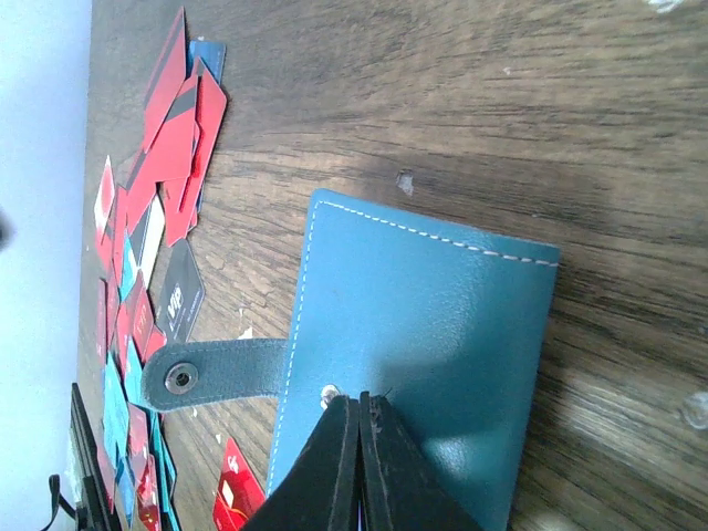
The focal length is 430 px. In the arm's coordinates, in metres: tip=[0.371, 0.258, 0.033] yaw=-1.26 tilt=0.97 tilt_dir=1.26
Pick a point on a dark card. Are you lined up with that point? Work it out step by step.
Dark card: at (183, 288)
Going straight down, the gripper lands at: (422, 405)
Offset right in the picture ≈ -0.183 m
Offset up in the picture ≈ 0.031 m
Picture right, in the arm's axes = (cos(yaw), sin(yaw)) = (cos(-1.26), sin(-1.26)) = (0.306, -0.952)
Picture up, in the arm's axes = (-sin(yaw), cos(yaw)) = (0.952, 0.306)
Move = offset right × picture right + offset up × picture up = -0.183 × (0.306, -0.952) + 0.031 × (0.952, 0.306) = (-0.026, 0.184) m
Target = tip + move = (0.371, 0.258) + (-0.026, 0.184) = (0.345, 0.442) m
Distance to move = √((-0.026)² + 0.184²) = 0.186 m
Lined up (within 0.02 m)? 0.186 ≥ 0.02, so no
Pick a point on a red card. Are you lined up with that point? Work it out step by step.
Red card: at (180, 205)
Going straight down, the gripper lands at: (422, 405)
Offset right in the picture ≈ -0.180 m
Offset up in the picture ≈ 0.079 m
Picture right, in the arm's axes = (cos(yaw), sin(yaw)) = (cos(-1.26), sin(-1.26)) = (0.306, -0.952)
Picture up, in the arm's axes = (-sin(yaw), cos(yaw)) = (0.952, 0.306)
Move = offset right × picture right + offset up × picture up = -0.180 × (0.306, -0.952) + 0.079 × (0.952, 0.306) = (0.020, 0.196) m
Target = tip + move = (0.371, 0.258) + (0.020, 0.196) = (0.391, 0.454) m
Distance to move = √(0.020² + 0.196²) = 0.197 m
Lined up (within 0.02 m)? 0.197 ≥ 0.02, so no
